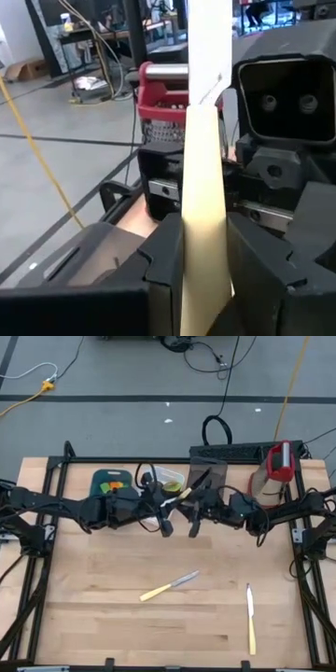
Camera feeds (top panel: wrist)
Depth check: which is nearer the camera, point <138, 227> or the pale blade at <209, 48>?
pale blade at <209, 48>
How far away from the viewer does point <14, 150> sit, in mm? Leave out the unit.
3345
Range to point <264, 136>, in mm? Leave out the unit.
160
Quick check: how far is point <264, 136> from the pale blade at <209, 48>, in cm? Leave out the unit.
5.4
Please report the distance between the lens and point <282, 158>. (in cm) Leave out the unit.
15.0
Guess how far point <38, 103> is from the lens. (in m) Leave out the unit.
5.028
